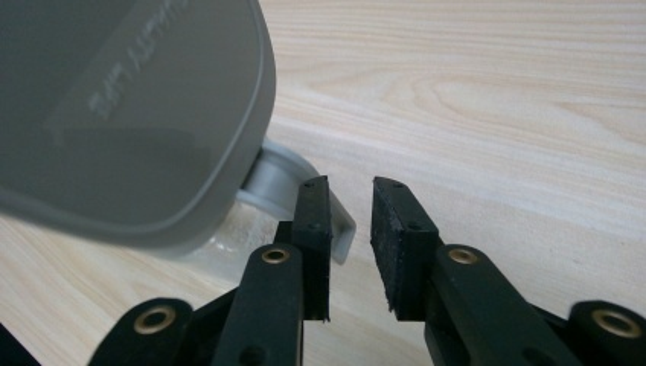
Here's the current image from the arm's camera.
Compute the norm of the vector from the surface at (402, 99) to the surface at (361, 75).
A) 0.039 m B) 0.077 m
A)
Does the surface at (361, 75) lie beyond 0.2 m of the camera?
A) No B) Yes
B)
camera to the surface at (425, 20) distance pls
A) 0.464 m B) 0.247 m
B)
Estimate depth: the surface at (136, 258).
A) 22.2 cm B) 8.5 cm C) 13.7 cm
A)
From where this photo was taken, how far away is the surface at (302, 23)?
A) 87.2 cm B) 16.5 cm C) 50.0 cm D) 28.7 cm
D)
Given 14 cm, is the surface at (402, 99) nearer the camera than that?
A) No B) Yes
A)
